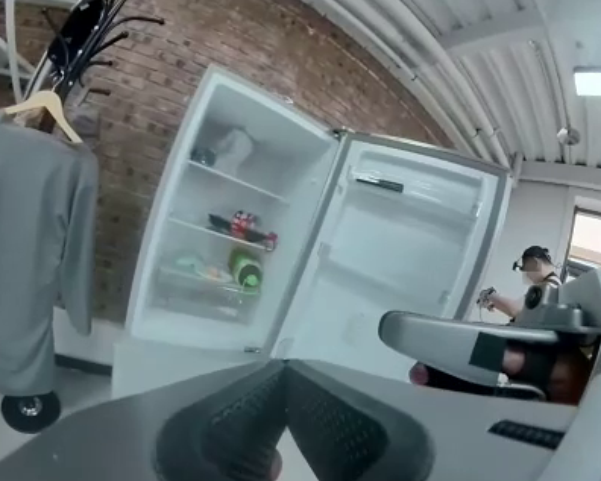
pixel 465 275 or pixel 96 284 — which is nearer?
pixel 465 275

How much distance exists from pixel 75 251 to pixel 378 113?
6.146ft

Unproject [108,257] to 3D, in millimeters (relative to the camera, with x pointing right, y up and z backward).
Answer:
(-940, -76, -911)

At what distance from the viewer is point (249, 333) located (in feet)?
2.677

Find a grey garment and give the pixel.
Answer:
(17, 238)

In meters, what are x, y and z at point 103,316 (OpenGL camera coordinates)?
(-1.030, -0.396, -0.930)

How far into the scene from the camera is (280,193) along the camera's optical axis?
0.994 metres

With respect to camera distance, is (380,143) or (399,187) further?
(380,143)

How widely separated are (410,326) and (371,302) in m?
0.516

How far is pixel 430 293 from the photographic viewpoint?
0.534 m

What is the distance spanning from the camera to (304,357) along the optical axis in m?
0.670

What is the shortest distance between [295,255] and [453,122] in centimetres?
207.0

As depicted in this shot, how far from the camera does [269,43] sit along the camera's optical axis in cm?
107.2

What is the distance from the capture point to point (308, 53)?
1193 millimetres

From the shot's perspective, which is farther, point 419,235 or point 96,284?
point 96,284

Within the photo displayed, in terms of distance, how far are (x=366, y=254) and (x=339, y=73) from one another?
1328 millimetres

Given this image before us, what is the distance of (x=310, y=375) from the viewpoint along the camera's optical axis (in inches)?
3.49

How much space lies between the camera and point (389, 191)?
58.3 centimetres
